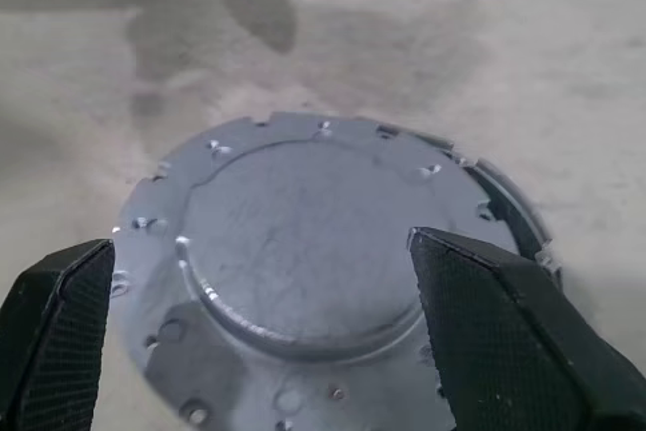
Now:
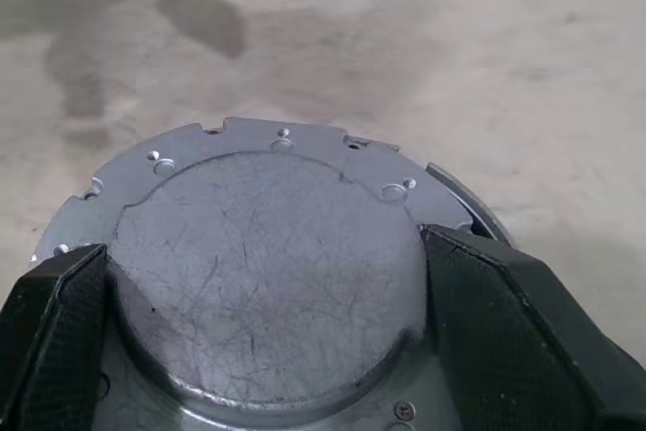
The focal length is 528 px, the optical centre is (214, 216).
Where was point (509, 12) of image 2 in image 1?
[573, 32]
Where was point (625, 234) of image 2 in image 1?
out of view
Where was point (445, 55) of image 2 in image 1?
[508, 66]
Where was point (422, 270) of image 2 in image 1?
moved
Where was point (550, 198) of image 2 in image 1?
[591, 200]
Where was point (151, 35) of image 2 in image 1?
[238, 24]
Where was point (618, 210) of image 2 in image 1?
out of view
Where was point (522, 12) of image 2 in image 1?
[586, 33]
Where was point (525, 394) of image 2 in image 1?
on the gripper
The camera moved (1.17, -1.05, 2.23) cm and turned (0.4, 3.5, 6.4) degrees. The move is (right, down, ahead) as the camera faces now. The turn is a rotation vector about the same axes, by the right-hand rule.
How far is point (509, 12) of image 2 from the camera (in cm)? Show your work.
Match in image 1: (573, 32)
Lens distortion: small
Corrected for the turn = (573, 32) rotated by (-0.4, -3.5, -6.4) degrees = (506, 7)
Disparity in y = 7 - 12 = -5 px, too small to triangulate
Depth by eye ≈ 18.1 cm
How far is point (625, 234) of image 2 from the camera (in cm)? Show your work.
Match in image 1: out of view, so can't triangulate
Depth by eye ≈ 12.7 cm
